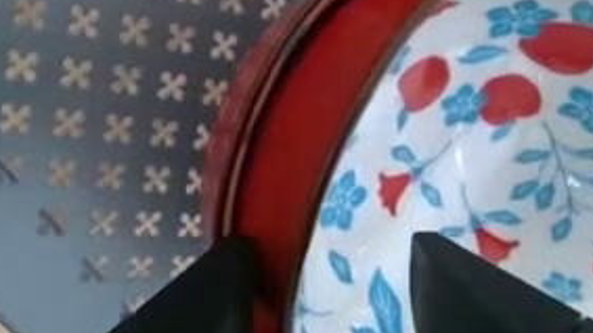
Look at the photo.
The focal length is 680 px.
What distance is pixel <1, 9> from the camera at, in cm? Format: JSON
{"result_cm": 13}
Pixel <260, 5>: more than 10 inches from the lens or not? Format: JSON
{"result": false}
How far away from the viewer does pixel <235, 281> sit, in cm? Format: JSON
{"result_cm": 9}
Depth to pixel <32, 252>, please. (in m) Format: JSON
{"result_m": 0.15}
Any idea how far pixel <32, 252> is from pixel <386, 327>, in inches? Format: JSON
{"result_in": 3}
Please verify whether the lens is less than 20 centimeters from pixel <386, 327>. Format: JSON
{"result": true}
